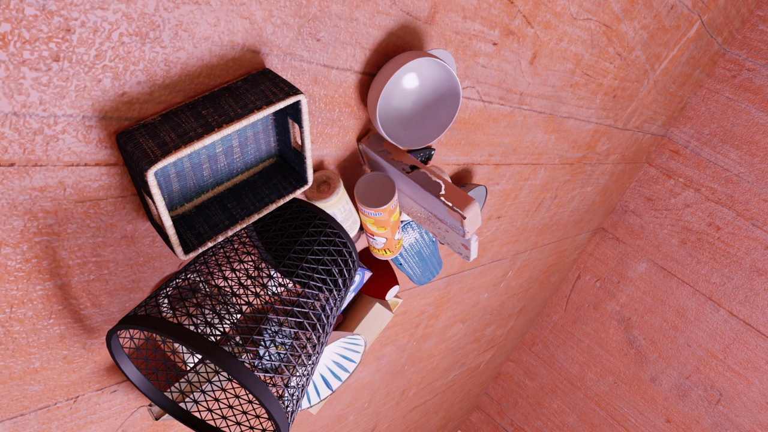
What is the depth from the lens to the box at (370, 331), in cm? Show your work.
Edge pixels: (398, 296), (307, 411)
Actual size parallel to the image plane ≈ 30.7 cm
Apparent size = sqrt((398 - 307)^2 + (411 - 296)^2) = 147 px
Focal length ≈ 550 px
Distance = focal length * actual size / apparent size = 550 * 30.7 / 147 = 114.9 cm
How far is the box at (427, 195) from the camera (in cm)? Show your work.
Edge pixels: (358, 141), (479, 227)
Actual size parallel to the image plane ≈ 22.3 cm
Apparent size = sqrt((479 - 358)^2 + (227 - 141)^2) = 148 px
Distance = focal length * actual size / apparent size = 550 * 22.3 / 148 = 82.9 cm
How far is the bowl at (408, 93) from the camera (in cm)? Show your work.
Edge pixels: (414, 50), (414, 149)
Actual size parallel to the image plane ≈ 13.9 cm
Apparent size = 149 - 50 = 99 px
Distance = focal length * actual size / apparent size = 550 * 13.9 / 99 = 77.2 cm
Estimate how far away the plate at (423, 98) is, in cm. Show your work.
Edge pixels: (420, 51), (420, 148)
Actual size parallel to the image plane ≈ 15.2 cm
Apparent size = 148 - 51 = 97 px
Distance = focal length * actual size / apparent size = 550 * 15.2 / 97 = 86.2 cm
